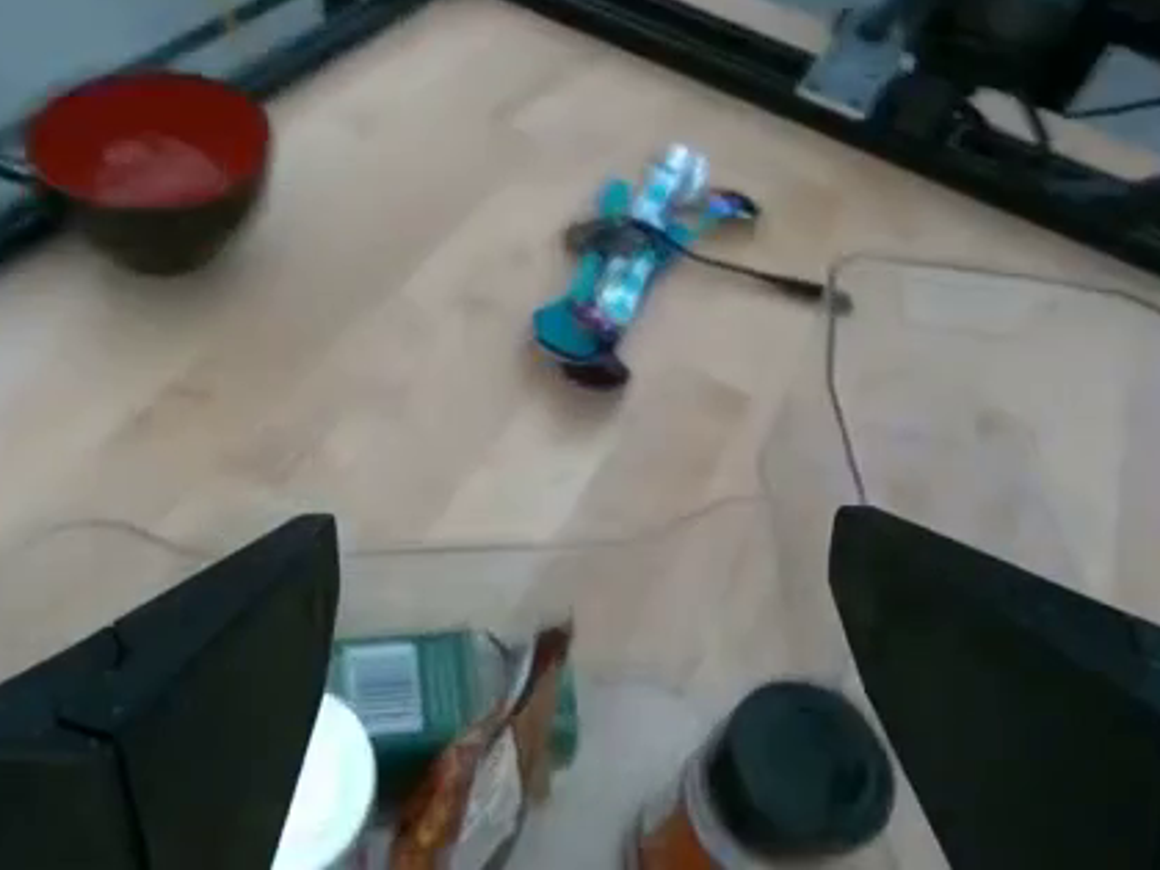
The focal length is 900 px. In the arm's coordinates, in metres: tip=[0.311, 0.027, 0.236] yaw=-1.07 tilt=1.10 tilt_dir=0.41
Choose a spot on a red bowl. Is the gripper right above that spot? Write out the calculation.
Red bowl: pixel (150, 158)
Spot straight below the gripper: below the picture
Offset right in the picture ~ -0.156 m
Offset up in the picture ~ 0.330 m
Picture right, in the arm's axes = (cos(yaw), sin(yaw)) = (cos(-1.07), sin(-1.07)) = (0.480, -0.877)
Picture up, in the arm's axes = (-sin(yaw), cos(yaw)) = (0.877, 0.480)
Move = offset right * picture right + offset up * picture up = -0.156 * (0.480, -0.877) + 0.330 * (0.877, 0.480) = (0.215, 0.295) m
New position = tip + move = (0.311, 0.027) + (0.215, 0.295) = (0.526, 0.322) m
Distance to move = sqrt(0.215**2 + 0.295**2) = 0.365 m
Lined up (within 0.02 m)? 0.365 >= 0.02, so no
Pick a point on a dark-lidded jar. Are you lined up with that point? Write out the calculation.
Dark-lidded jar: pixel (794, 760)
Spot straight below the gripper: below the picture
Offset right in the picture ~ 0.092 m
Offset up in the picture ~ 0.024 m
Picture right, in the arm's axes = (cos(yaw), sin(yaw)) = (cos(-1.07), sin(-1.07)) = (0.480, -0.877)
Picture up, in the arm's axes = (-sin(yaw), cos(yaw)) = (0.877, 0.480)
Move = offset right * picture right + offset up * picture up = 0.092 * (0.480, -0.877) + 0.024 * (0.877, 0.480) = (0.065, -0.069) m
New position = tip + move = (0.311, 0.027) + (0.065, -0.069) = (0.376, -0.042) m
Distance to move = sqrt(0.065**2 + (-0.069)**2) = 0.095 m
Lined up (within 0.02 m)? 0.095 >= 0.02, so no
